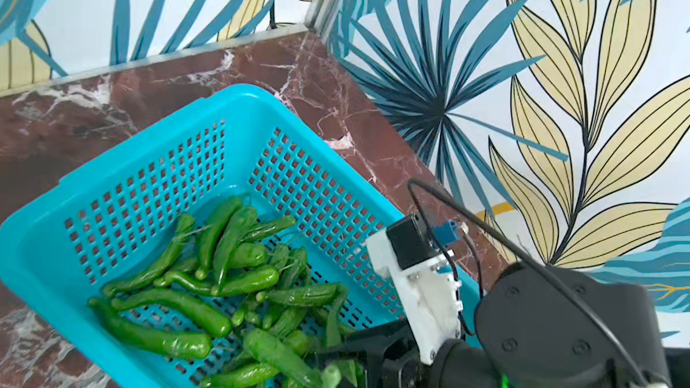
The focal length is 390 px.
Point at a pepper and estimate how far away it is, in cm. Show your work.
Position in the image: (178, 344)
Opposite edges: (96, 314), (209, 354)
Span in pixels = √((209 - 96)² + (354 - 314)²) = 120 px
True span ≈ 9.9 cm
Distance from the camera = focal length × true span / span in pixels = 390 × 9.9 / 120 = 32.2 cm
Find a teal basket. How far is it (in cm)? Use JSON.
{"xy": [232, 145], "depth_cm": 40.4}
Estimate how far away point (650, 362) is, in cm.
16.0
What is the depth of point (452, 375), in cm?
25.0
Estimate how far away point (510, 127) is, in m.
0.59
